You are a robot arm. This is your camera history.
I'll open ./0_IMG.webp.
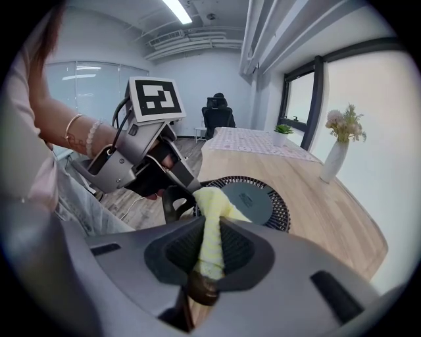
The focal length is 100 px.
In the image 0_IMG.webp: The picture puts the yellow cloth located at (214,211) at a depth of 4.2 in.
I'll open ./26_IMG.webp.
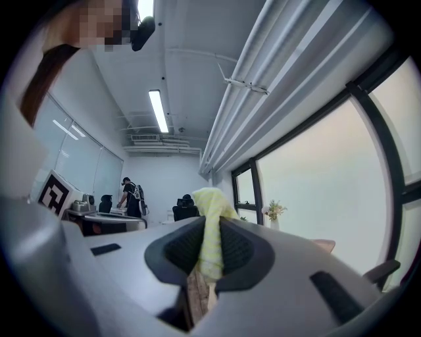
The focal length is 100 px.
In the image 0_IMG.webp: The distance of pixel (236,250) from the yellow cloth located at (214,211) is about 1.8 in.
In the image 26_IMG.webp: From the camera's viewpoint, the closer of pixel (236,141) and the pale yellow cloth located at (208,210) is the pale yellow cloth located at (208,210).
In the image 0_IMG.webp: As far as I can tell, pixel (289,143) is 28.9 in from the camera.
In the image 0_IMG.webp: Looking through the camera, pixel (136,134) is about 3.4 in away.
